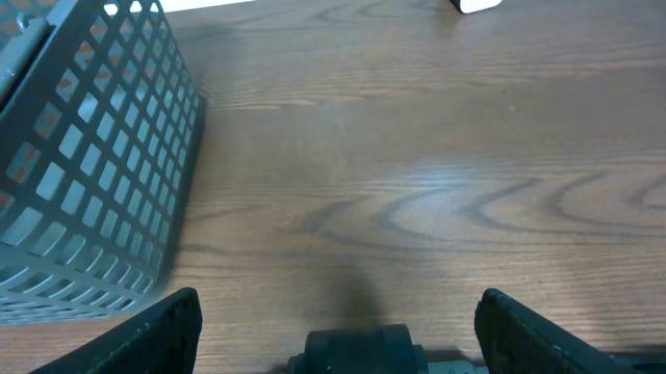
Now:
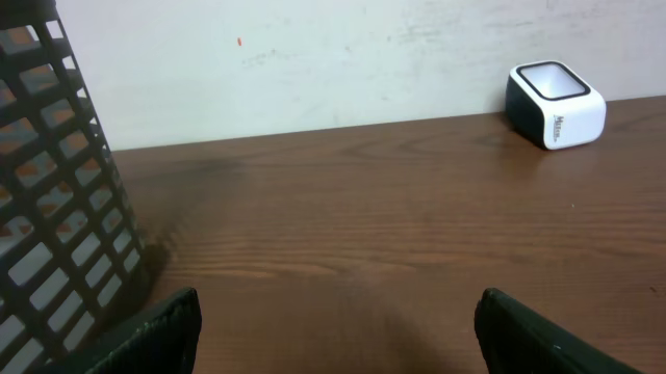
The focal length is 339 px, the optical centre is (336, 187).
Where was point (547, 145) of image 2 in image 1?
[463, 10]
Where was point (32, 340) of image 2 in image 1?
[174, 137]
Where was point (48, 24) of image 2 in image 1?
out of view
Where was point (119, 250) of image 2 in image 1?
[189, 95]
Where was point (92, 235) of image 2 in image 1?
[178, 85]
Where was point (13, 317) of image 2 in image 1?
[167, 124]
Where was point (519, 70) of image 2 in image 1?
out of view
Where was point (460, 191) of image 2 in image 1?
[397, 47]
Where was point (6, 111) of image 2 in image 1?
[140, 16]
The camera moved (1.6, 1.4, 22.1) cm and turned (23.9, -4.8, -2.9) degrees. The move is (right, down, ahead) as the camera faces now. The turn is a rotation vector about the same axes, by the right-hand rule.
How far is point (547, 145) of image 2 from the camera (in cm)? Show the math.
Same point in image 1: (463, 10)
Lens distortion: small
With the camera's turn undone = (463, 10) rotated by (-23.9, 4.8, 2.9) degrees = (485, 169)
Shift in x = 485 - 547 = -62 px
Pixels from centre = 485 - 336 = 149 px
Depth = (focal length * move right - pixels from centre * move ahead) / shift = (339 * 1.6 - 149 * 22.1) / (-62) = (542.4 - 3292.9) / (-62) = -2750.5 / (-62) = 44.4 cm
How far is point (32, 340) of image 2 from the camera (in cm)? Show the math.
Same point in image 1: (174, 137)
Lens distortion: small
With the camera's turn undone = (174, 137) rotated by (-23.9, 4.8, 2.9) degrees = (204, 273)
Shift in x = 204 - 32 = 172 px
Pixels from centre = 204 - 336 = -132 px
Depth = (focal length * move right - pixels from centre * move ahead) / shift = (339 * 1.6 - (-132) * 22.1) / 172 = (542.4 - (-2917.2)) / 172 = 3459.6 / 172 = 20.1 cm
